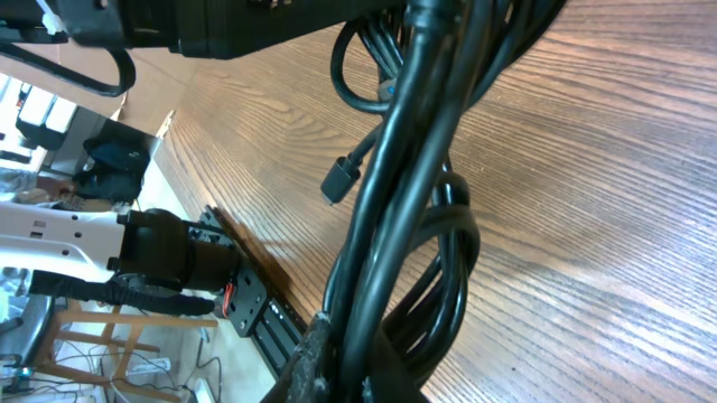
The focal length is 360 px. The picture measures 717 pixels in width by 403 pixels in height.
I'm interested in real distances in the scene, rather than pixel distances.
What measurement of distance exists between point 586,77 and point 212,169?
583mm

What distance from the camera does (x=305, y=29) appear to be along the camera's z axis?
0.12 metres

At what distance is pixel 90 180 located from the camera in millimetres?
3084

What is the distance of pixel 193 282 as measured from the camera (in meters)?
0.44

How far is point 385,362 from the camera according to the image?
6.8 centimetres

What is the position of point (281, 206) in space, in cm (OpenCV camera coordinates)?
(-10.0, 0.9, 49.4)

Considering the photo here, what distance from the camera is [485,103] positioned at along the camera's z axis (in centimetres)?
33.9

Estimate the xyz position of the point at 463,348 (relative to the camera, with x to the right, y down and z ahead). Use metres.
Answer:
(0.086, 0.118, 0.288)

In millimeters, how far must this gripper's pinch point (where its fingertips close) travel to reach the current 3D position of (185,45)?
96

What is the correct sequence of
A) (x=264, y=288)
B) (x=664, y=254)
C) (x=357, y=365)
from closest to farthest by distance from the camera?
(x=357, y=365), (x=664, y=254), (x=264, y=288)

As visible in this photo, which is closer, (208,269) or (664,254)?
(664,254)

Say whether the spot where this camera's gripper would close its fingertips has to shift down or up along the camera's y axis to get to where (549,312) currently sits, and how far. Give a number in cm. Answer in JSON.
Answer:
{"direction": "down", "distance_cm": 4.6}

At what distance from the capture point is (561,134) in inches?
11.30

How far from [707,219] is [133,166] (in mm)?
3771

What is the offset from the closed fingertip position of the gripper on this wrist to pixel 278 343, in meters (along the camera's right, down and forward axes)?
(-0.084, 0.122, 0.302)

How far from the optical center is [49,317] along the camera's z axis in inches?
56.03

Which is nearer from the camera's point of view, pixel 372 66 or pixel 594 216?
pixel 594 216

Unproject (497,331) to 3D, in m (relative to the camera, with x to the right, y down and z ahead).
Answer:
(0.108, 0.100, 0.275)

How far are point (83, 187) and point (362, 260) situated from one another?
12.372 ft

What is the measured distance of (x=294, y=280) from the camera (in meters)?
0.44

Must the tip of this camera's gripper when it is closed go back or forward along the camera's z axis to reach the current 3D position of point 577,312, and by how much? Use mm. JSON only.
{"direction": "forward", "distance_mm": 152}

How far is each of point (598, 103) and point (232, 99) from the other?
602 mm

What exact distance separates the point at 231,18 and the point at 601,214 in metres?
0.26

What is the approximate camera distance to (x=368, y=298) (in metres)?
0.07

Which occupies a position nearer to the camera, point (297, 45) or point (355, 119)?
point (355, 119)

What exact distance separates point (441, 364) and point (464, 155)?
0.18 meters

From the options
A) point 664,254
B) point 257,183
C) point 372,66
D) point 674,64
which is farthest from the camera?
point 257,183
